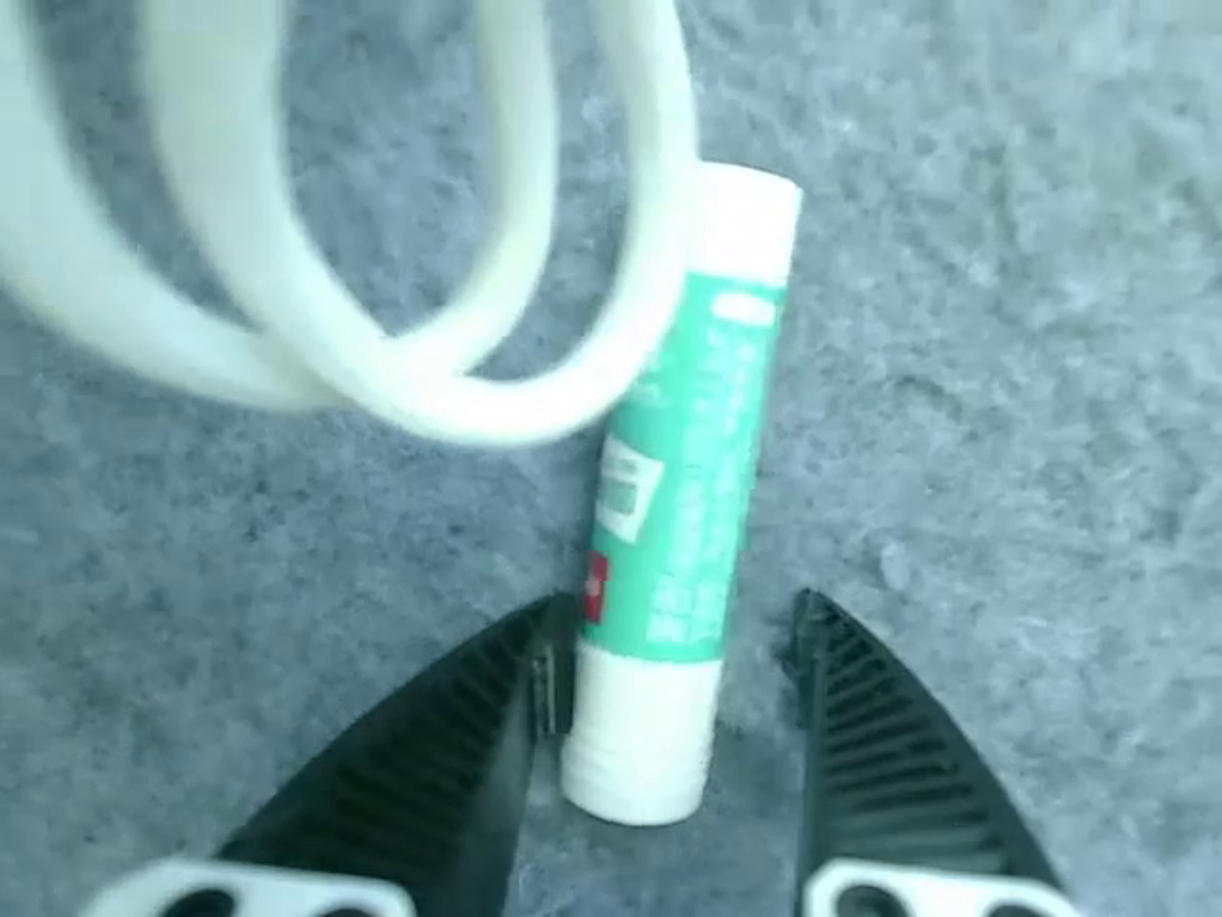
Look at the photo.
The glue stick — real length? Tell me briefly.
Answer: Around 8.4 cm long.
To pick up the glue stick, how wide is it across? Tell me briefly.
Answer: I'd estimate 2.0 cm.
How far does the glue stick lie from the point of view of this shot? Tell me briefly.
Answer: It's about 10.9 cm away.
